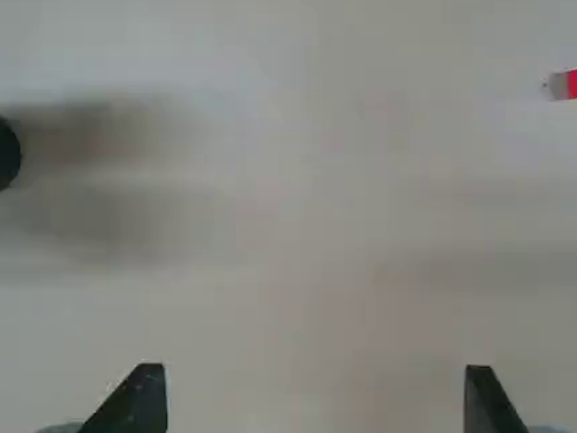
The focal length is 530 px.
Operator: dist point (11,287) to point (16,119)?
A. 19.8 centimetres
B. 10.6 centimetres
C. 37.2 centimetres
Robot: A.
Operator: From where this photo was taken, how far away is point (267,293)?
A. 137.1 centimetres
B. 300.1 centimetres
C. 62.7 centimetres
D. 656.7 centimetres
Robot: C.
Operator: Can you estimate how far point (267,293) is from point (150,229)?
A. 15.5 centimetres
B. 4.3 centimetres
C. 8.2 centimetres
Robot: A.
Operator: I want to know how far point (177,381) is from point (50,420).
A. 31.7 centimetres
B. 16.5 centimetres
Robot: B.
